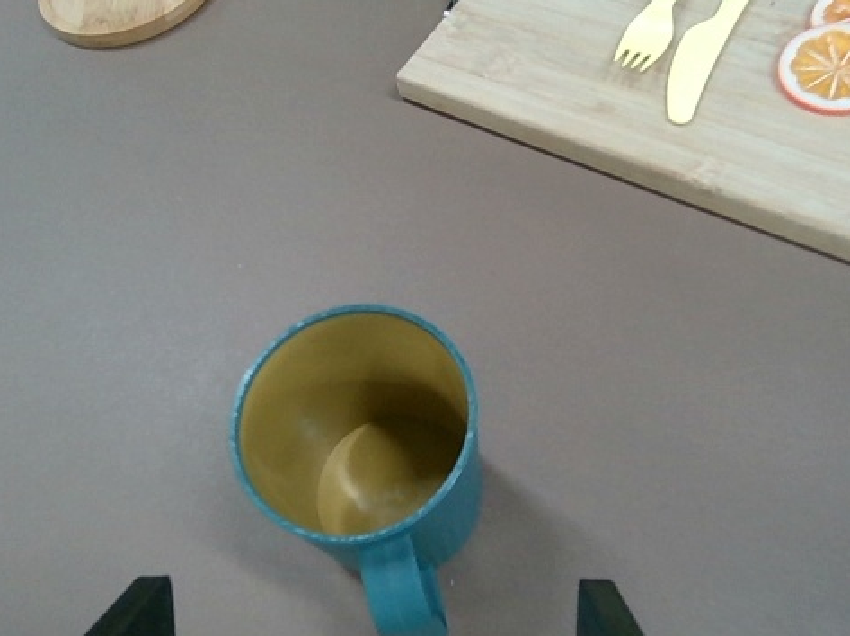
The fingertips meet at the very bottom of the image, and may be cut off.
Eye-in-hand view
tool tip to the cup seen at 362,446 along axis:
16.1 cm.
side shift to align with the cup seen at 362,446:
Left by 1.6 cm.
